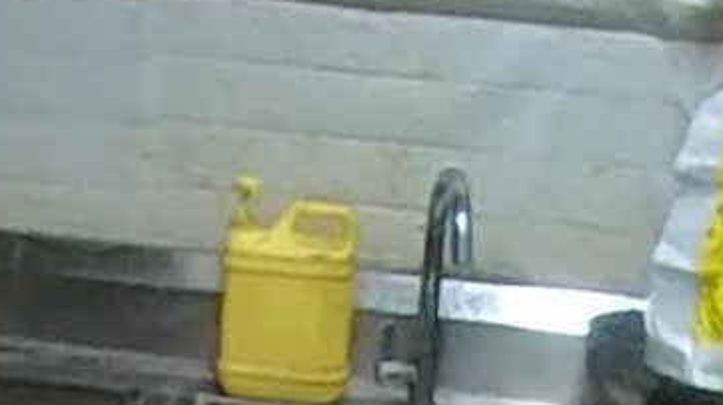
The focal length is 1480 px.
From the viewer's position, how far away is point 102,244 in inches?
71.91

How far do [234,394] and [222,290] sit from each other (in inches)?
4.86

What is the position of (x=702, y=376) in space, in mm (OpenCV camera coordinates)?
(324, 165, 1383)

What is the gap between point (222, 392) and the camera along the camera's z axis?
69.33 inches

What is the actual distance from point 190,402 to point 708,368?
649 millimetres

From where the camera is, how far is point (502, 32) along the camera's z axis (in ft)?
5.899

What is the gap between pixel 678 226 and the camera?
146.0 centimetres

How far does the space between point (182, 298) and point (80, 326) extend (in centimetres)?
13.3

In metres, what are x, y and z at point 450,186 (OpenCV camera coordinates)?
(0.098, -0.018, 1.637)

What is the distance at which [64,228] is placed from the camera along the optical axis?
5.981 ft

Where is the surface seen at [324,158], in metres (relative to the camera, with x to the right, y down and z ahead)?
(-0.045, -0.054, 1.861)

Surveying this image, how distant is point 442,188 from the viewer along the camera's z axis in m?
1.641

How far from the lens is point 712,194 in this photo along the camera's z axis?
1432 mm

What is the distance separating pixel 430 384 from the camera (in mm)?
1758

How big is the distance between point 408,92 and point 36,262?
49.1 cm

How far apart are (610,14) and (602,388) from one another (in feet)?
1.470

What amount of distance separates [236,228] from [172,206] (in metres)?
0.126

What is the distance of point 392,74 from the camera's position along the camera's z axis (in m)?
1.830
